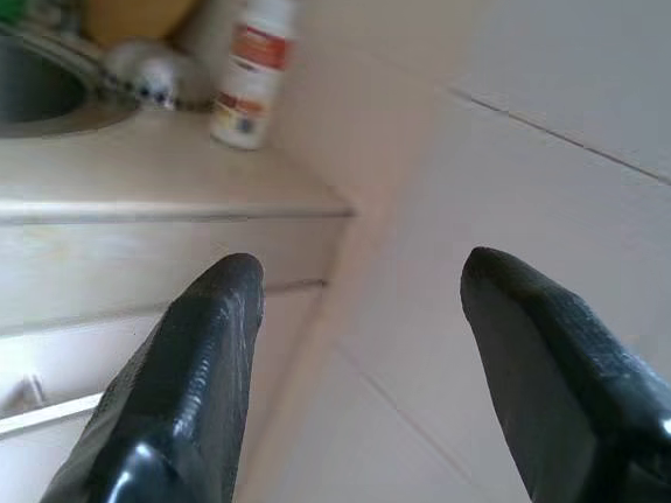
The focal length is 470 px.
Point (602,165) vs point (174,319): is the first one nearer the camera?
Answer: No.
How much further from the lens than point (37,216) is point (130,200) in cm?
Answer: ~3.7cm.
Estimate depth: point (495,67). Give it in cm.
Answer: ~33.5cm.
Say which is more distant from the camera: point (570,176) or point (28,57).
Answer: Point (28,57).
